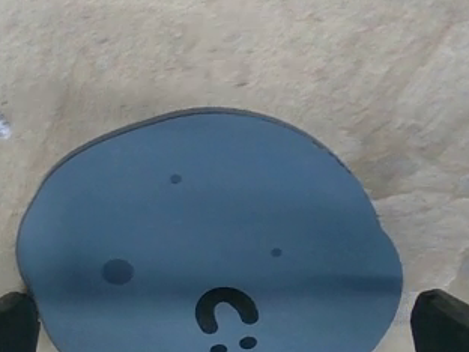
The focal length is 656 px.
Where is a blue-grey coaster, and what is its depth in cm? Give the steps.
Position in the image: (211, 259)
Endpoints: (51, 340), (361, 185)
Size in pixels = sqrt((361 - 51)**2 + (340 - 185)**2) = 347 px
True size ~ 8.0 cm
Distance = focal length * true size / size in pixels = 656 * 8.0 / 347 = 15.1 cm
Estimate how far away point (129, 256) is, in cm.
14.1
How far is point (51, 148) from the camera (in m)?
0.13
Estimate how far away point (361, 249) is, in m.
0.15
